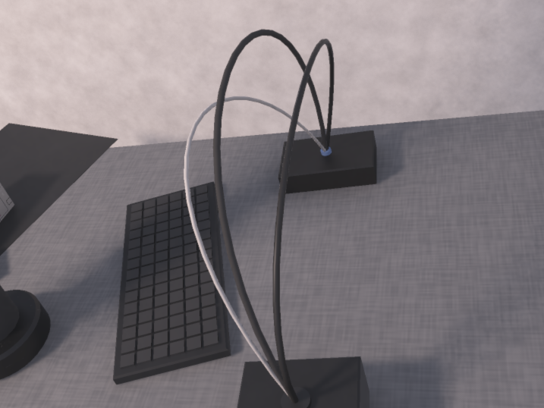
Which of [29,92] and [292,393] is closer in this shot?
[292,393]

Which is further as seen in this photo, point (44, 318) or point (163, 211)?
point (163, 211)

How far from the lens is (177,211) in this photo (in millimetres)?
894

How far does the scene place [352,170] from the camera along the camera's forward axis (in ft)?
2.790

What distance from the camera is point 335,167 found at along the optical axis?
33.71 inches

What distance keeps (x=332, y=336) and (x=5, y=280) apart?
18.73 inches

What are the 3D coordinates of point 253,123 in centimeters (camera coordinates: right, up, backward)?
(-3.9, 17.3, -141.9)

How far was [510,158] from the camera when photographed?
838 mm

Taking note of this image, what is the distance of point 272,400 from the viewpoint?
58.4 cm

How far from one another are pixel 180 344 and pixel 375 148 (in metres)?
0.377

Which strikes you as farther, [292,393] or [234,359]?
[234,359]

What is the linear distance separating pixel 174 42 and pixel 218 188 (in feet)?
2.828

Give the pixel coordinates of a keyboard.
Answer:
[170, 287]

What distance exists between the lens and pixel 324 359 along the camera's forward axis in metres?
0.603

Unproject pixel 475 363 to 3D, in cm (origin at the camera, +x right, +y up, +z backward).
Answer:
(19.6, -15.4, -63.2)

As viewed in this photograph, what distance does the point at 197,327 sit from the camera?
2.390 feet

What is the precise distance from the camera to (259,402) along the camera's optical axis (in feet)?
1.921

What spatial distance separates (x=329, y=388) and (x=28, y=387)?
0.370m
